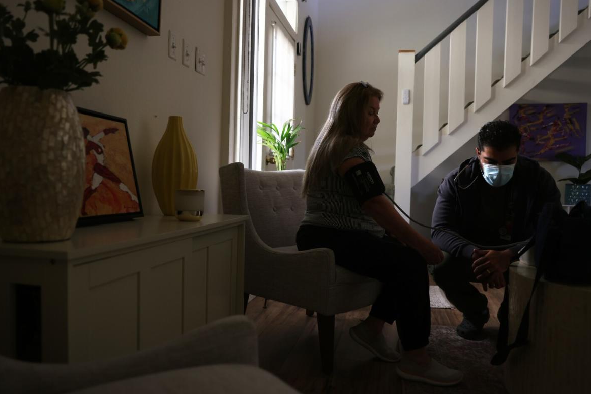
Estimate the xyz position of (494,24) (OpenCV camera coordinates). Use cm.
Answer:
(199, -172, 475)

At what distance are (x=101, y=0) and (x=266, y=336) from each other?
1.64 m

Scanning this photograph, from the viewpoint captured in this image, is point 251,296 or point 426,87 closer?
point 251,296

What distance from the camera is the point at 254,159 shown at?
3034 millimetres

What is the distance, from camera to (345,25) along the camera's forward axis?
513 cm

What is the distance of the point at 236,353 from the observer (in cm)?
62

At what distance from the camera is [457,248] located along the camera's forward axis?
6.80ft

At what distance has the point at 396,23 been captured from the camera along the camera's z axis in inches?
198

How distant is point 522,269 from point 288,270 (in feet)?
2.64

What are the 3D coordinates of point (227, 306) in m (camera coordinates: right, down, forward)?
(-0.23, 0.37, 1.58)

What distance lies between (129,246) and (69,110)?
0.28 m

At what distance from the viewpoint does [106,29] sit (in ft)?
4.72

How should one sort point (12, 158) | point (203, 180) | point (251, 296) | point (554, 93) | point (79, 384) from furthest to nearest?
point (554, 93)
point (251, 296)
point (203, 180)
point (12, 158)
point (79, 384)

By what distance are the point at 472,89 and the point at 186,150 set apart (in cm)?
392

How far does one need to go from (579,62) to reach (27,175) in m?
5.00

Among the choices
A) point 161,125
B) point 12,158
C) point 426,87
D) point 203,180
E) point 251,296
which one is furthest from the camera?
point 426,87

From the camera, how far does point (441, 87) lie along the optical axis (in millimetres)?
4813

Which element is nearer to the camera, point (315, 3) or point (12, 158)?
point (12, 158)

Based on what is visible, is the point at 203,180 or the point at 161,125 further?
the point at 203,180

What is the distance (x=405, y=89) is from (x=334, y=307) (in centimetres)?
257

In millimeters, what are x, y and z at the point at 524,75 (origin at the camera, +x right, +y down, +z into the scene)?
(1778, -941, 3695)

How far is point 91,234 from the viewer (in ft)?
3.32

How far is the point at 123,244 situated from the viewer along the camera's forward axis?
3.01 ft
